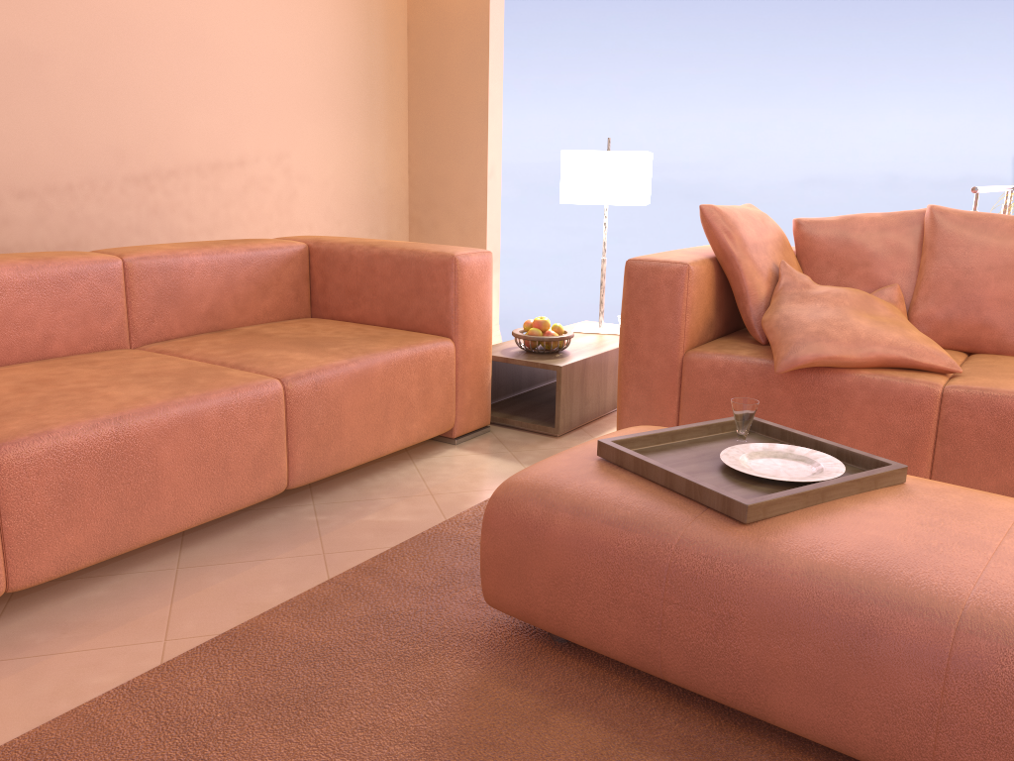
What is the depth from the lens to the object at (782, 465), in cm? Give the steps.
Edge pixels: (719, 454), (845, 469)
Actual size across the line of sight ≈ 25.3 cm
Size in pixels = √((845 - 719)² + (469 - 454)²) = 127 px
Focal length ≈ 880 px
Distance from the camera = focal length · actual size / size in pixels = 880 · 25.3 / 127 = 175.3 cm
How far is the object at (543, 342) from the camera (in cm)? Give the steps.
Edge pixels: (512, 334), (573, 338)
Actual size across the line of sight ≈ 23.1 cm
Size in pixels = √((573 - 512)² + (338 - 334)²) = 61 px
Distance from the camera = focal length · actual size / size in pixels = 880 · 23.1 / 61 = 333.2 cm
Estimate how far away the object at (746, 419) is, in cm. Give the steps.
Edge pixels: (756, 399), (742, 441)
Actual size across the line of sight ≈ 9.8 cm
Size in pixels = √((756 - 742)² + (441 - 399)²) = 44 px
Distance from the camera = focal length · actual size / size in pixels = 880 · 9.8 / 44 = 196.0 cm
